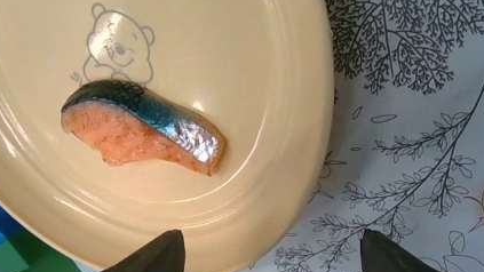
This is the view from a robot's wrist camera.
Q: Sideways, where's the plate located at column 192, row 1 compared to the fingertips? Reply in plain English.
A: 1.2 in to the left, more or less.
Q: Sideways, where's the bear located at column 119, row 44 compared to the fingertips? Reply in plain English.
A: 2.5 in to the left, more or less.
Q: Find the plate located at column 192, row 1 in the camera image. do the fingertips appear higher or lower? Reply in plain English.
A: In the camera image, the fingertips appear lower than the plate located at column 192, row 1.
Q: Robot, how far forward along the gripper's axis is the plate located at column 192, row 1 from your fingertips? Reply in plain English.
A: About 2.9 in, forward only.
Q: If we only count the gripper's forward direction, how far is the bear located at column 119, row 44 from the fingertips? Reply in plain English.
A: 3.2 in or so.
